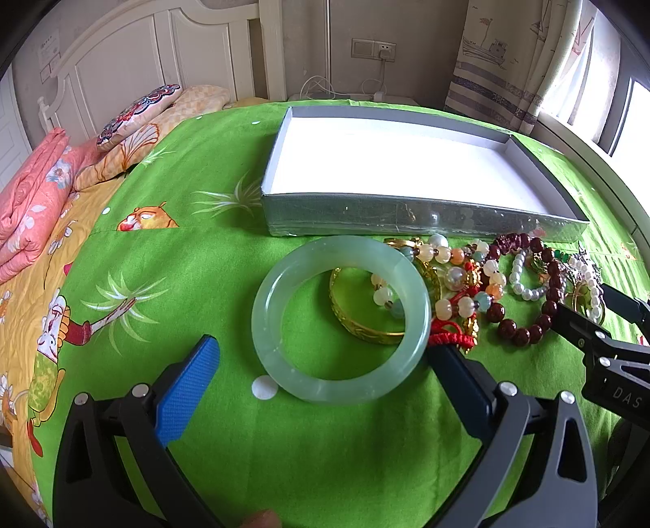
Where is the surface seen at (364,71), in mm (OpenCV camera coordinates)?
(161, -774, 758)

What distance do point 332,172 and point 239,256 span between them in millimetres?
103

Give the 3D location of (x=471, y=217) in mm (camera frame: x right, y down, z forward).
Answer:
(95, -32, 139)

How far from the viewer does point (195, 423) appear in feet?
0.29

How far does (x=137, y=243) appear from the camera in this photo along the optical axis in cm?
15.3

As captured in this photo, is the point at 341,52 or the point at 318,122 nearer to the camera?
the point at 318,122

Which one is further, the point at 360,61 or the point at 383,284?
the point at 360,61

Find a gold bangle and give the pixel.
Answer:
(362, 321)

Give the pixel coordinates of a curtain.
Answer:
(500, 61)

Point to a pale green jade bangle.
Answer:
[341, 321]

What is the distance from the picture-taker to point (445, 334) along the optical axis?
0.10 meters

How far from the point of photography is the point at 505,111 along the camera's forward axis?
0.50 meters

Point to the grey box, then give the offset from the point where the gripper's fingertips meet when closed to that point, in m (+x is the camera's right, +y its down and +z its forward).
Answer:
[406, 215], offset (0.049, -0.065, 0.009)

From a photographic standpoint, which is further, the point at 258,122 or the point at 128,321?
the point at 258,122

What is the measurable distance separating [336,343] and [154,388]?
0.270 ft

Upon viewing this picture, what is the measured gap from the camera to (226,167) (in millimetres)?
210

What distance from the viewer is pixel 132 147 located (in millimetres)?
528

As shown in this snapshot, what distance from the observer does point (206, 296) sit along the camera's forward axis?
0.13m

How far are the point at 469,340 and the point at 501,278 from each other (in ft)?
0.14

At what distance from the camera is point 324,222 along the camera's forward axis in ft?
0.47

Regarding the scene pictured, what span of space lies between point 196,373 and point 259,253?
80mm
